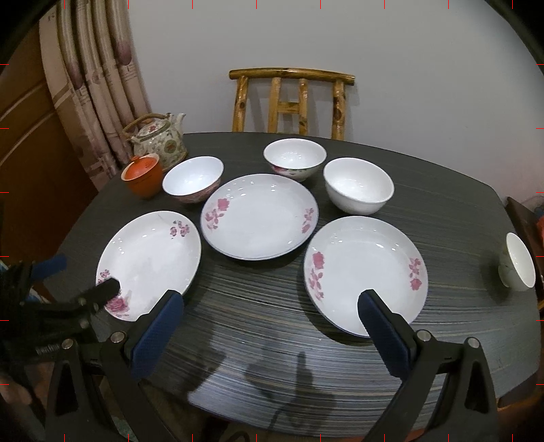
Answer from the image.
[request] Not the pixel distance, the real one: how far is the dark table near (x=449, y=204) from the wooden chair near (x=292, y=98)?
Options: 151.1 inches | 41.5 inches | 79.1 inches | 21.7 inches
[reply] 21.7 inches
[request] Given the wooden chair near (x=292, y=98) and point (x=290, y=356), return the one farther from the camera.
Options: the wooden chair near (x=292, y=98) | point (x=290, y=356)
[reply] the wooden chair near (x=292, y=98)
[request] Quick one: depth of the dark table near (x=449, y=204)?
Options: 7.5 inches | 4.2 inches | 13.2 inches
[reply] 13.2 inches
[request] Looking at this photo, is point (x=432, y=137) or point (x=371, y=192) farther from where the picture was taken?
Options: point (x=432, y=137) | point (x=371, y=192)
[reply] point (x=432, y=137)
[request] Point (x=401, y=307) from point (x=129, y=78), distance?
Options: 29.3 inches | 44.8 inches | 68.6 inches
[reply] 44.8 inches
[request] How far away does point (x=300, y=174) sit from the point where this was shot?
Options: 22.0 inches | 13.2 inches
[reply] 13.2 inches
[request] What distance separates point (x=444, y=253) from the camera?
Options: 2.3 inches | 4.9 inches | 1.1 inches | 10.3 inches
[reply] 10.3 inches
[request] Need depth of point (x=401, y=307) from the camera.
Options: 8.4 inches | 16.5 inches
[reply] 8.4 inches
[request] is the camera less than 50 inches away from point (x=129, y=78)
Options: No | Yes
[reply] Yes
